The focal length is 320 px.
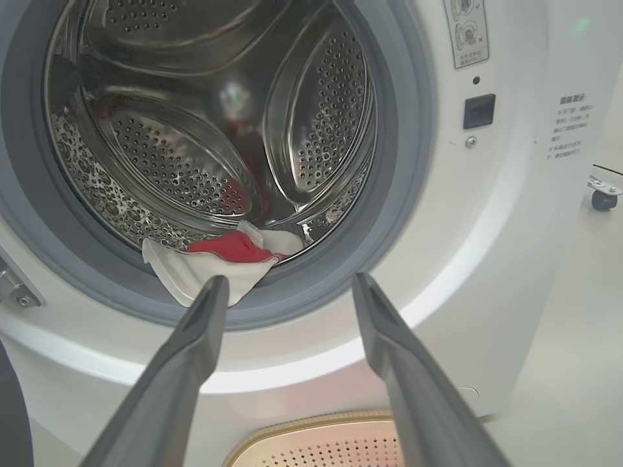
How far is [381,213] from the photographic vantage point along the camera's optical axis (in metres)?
0.283

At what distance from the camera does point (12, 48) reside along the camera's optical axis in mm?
184

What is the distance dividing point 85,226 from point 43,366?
7.06 inches

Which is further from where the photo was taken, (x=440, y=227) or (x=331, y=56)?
(x=331, y=56)

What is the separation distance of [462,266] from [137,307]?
321 mm

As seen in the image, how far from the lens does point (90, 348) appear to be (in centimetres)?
30.6

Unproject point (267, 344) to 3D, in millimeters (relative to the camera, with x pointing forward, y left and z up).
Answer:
(340, 48, -122)

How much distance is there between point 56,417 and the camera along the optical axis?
0.372 m

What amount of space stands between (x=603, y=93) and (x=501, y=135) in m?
0.073

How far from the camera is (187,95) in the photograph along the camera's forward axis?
20.84 inches

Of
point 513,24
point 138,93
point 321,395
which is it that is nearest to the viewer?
point 513,24

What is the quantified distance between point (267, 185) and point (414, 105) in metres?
0.424

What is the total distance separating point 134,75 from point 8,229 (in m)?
0.375

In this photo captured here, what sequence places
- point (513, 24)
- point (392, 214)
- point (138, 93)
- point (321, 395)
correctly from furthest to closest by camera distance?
1. point (138, 93)
2. point (321, 395)
3. point (392, 214)
4. point (513, 24)

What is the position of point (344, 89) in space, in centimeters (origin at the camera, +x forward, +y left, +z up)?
(57.1, -5.8, 25.3)

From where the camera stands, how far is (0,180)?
8.53 inches

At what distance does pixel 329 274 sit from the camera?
0.312 m

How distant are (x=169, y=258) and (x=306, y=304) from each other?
148 mm

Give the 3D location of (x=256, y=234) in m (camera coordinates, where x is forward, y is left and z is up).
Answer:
(0.454, 0.080, -0.002)

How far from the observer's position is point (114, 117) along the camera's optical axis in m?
0.532

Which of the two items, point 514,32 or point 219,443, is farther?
point 219,443

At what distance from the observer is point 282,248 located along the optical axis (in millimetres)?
454

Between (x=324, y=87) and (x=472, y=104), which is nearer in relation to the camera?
(x=472, y=104)
